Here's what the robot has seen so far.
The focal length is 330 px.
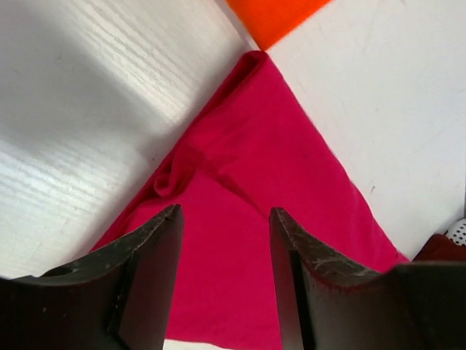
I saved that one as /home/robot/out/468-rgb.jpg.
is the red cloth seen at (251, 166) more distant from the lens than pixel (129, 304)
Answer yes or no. Yes
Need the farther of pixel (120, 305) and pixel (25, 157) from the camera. Pixel (25, 157)
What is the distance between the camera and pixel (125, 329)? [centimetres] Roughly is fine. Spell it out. Eight centimetres
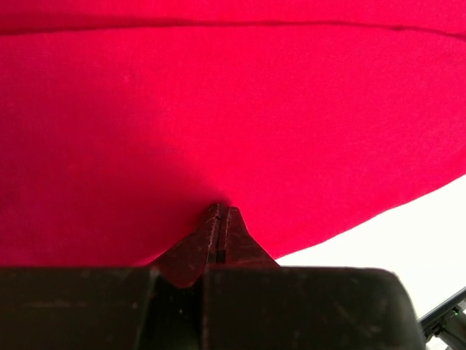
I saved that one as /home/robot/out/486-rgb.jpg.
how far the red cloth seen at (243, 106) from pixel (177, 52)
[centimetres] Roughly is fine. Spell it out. Three centimetres
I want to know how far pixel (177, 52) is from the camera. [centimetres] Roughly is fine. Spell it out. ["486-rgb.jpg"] Ten centimetres
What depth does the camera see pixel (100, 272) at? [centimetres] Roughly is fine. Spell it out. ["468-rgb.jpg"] Eight centimetres
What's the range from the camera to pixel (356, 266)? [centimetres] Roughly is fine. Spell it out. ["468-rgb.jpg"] Eight centimetres
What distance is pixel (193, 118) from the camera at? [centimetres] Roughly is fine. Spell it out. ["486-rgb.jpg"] Twelve centimetres
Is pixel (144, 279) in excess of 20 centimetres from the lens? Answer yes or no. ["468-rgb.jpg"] No
